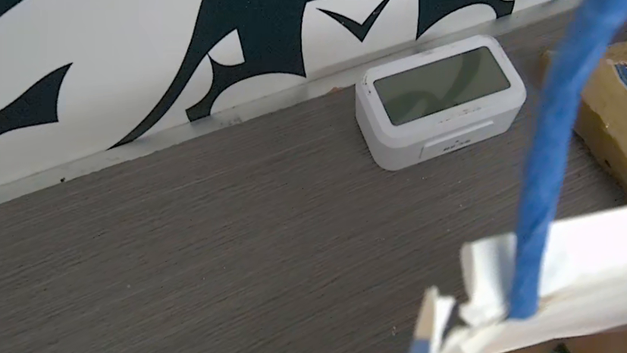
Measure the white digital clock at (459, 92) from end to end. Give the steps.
Actual span ~ 14.3 cm
Opposite edges: (359, 127), (516, 73)
Span in pixels = sqrt((516 - 359)**2 + (127 - 73)**2) = 166 px
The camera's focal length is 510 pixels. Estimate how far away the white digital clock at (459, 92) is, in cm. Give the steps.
Distance = focal length * actual span / span in pixels = 510 * 14.3 / 166 = 43.9 cm
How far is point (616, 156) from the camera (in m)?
0.400
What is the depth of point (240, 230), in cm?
41.2
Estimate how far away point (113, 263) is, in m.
0.397
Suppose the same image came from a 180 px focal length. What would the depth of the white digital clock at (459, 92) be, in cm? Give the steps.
Distance = focal length * actual span / span in pixels = 180 * 14.3 / 166 = 15.5 cm
